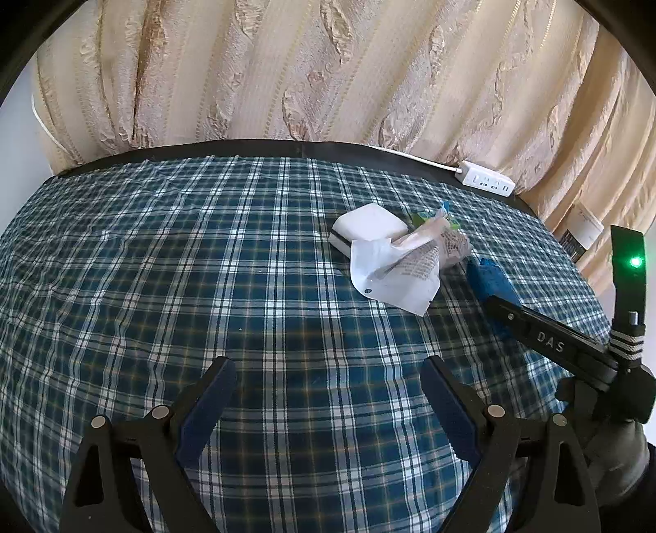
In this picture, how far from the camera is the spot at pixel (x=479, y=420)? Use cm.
About 6.2 cm from the camera.
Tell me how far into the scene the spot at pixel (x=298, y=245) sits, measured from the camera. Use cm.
Somewhere near 21.9 cm.
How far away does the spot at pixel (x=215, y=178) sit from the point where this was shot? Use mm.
Approximately 272 mm.
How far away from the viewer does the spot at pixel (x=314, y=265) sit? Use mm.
Maybe 207 mm.
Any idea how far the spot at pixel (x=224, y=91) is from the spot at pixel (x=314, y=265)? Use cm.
Looks like 31.8 cm.
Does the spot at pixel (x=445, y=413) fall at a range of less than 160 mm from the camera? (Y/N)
Y
